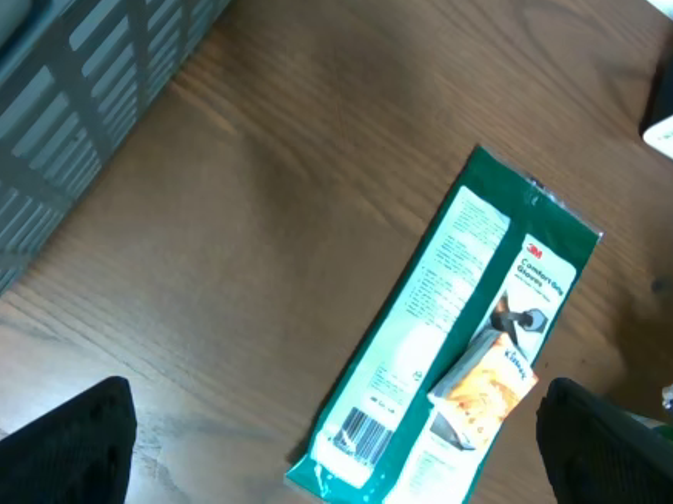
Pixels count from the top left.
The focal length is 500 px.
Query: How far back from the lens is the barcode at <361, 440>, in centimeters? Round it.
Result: About 36 cm.
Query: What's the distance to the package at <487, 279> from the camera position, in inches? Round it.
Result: About 16 in.
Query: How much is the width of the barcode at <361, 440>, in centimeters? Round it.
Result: About 4 cm.
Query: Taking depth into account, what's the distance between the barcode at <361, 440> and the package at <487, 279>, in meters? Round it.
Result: About 0.16 m.
